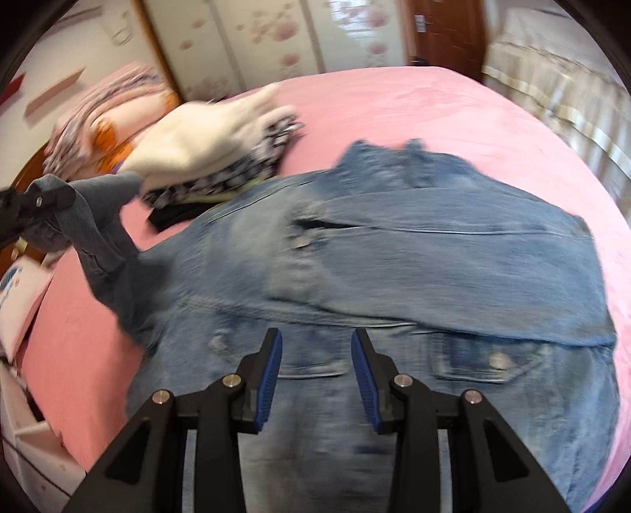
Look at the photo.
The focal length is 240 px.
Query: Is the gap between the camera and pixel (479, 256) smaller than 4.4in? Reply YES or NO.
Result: NO
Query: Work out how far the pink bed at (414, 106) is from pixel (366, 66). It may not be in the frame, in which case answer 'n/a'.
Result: That's roughly 60in.
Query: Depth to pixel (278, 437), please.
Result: Around 6in.
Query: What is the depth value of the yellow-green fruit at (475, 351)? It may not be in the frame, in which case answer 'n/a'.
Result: n/a
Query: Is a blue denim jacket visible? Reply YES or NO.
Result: YES
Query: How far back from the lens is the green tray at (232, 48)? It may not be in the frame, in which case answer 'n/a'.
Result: n/a
